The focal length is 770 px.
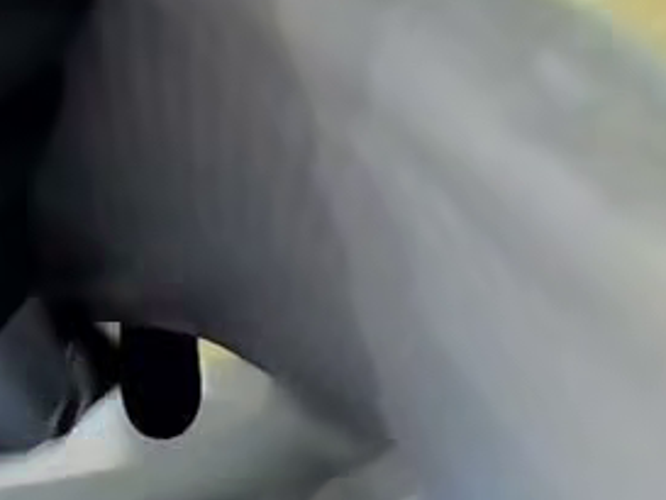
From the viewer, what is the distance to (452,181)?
0.07 m

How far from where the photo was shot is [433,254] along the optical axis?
2.76 inches

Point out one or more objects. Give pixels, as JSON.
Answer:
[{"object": "grey band", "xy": [506, 235]}]

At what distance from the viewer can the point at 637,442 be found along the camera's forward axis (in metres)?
0.07

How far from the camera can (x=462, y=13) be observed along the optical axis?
0.214 ft

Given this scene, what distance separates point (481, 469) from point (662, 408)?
21 mm

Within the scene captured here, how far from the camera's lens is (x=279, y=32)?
2.53 inches

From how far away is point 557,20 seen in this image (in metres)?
0.07

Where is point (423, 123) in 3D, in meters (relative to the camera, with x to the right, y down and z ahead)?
(0.007, -0.010, 0.065)

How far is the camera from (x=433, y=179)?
0.218ft

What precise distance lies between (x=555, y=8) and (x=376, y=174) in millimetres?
19

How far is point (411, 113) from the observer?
0.212ft

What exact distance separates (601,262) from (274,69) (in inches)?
1.18

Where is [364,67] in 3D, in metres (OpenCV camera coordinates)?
(0.002, -0.015, 0.065)
